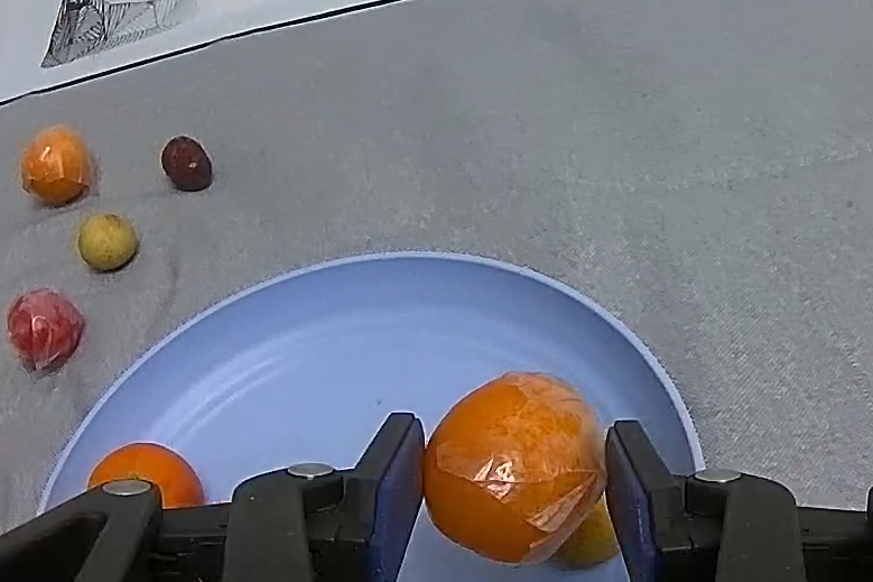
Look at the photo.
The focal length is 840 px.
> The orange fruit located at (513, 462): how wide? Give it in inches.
1.2 in
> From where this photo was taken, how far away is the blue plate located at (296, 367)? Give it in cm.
27.8 cm
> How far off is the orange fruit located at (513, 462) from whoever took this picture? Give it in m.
0.135 m
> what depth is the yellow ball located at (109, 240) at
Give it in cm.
34.3 cm
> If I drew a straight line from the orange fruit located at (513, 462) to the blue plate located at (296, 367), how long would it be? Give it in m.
0.161 m
